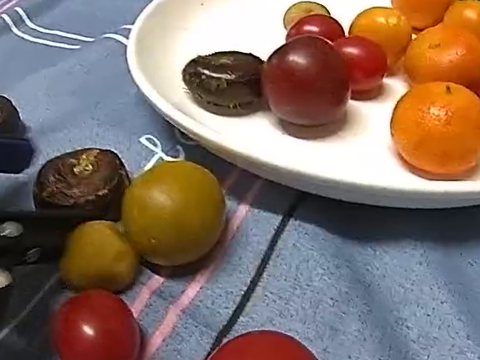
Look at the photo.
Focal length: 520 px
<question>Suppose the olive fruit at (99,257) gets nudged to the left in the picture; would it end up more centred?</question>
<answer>no</answer>
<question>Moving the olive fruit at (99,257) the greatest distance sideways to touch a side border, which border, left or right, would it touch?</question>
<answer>right</answer>
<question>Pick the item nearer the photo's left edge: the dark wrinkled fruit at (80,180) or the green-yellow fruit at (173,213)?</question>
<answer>the dark wrinkled fruit</answer>
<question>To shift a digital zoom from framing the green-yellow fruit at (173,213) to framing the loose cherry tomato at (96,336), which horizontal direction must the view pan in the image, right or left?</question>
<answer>left</answer>
